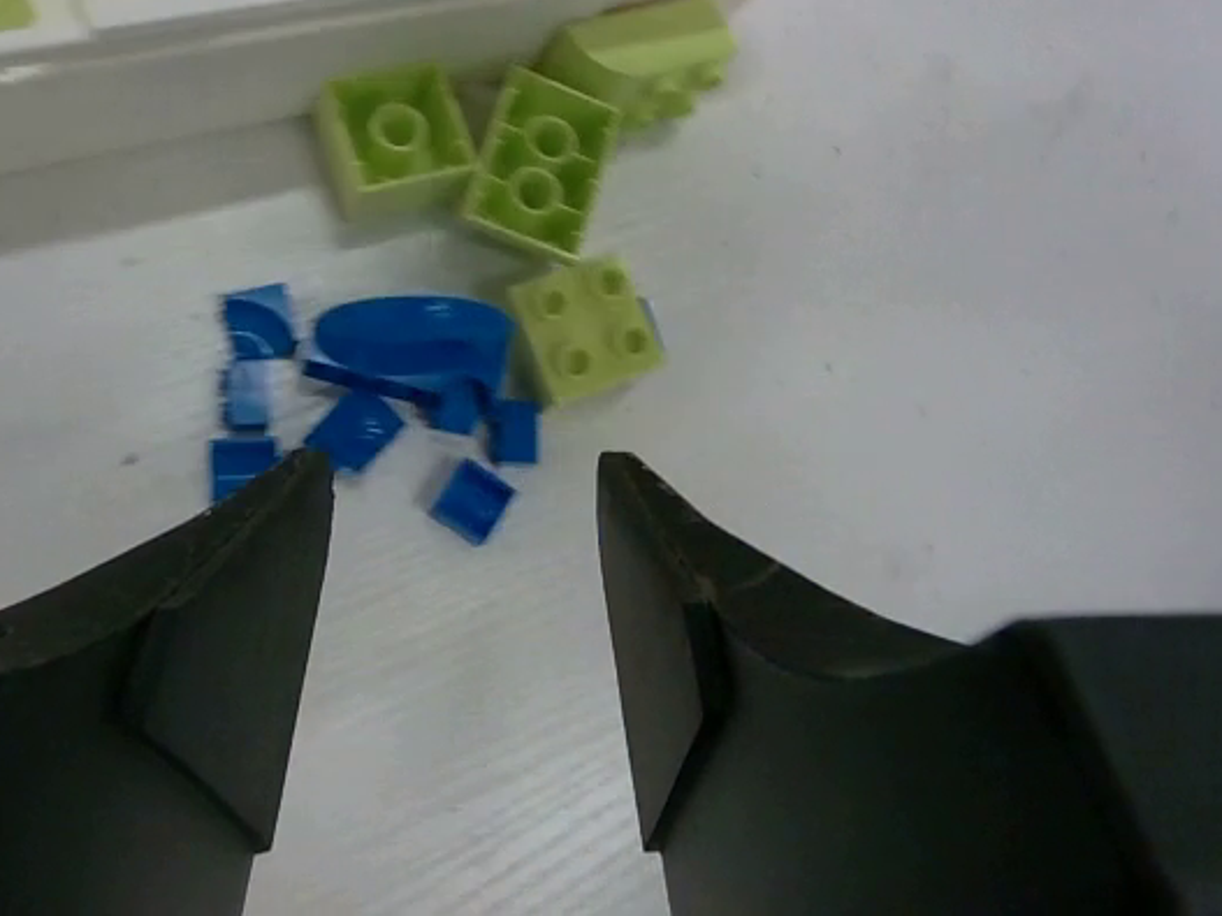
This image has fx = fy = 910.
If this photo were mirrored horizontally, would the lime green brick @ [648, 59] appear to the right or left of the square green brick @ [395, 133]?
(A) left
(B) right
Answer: A
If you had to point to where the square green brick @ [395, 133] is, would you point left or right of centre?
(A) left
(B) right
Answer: A
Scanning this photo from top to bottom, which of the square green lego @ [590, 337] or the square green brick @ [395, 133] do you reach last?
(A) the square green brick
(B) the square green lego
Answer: B
